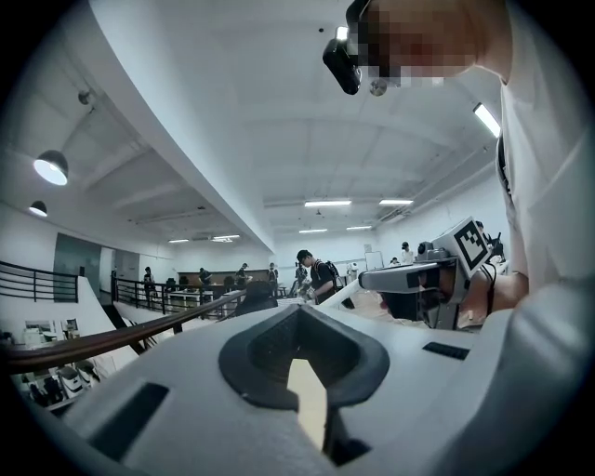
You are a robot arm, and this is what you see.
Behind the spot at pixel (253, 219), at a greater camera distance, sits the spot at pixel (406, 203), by 0.8 meters.
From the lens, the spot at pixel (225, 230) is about 6.0 meters away.
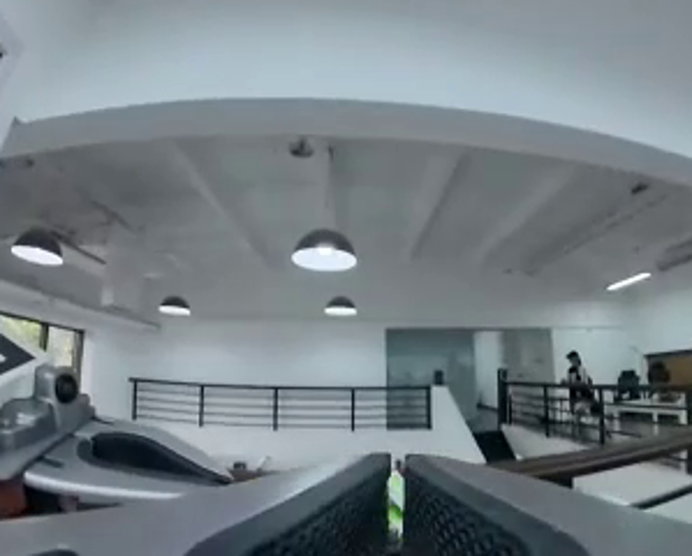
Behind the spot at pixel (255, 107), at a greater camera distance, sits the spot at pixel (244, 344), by 5.5 meters.
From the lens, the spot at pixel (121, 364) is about 6.7 meters away.
